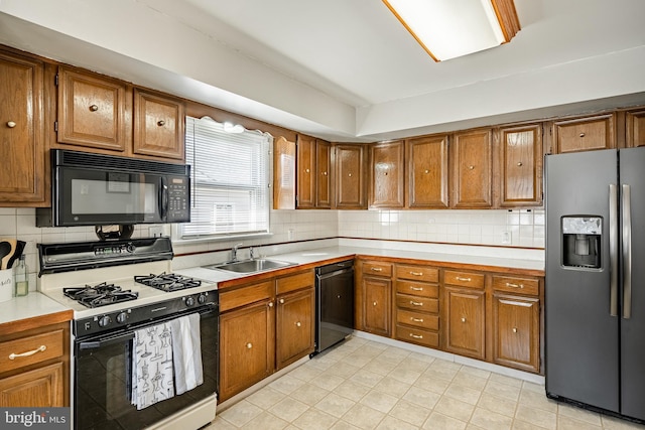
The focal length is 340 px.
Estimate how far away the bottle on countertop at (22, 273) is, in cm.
193.9
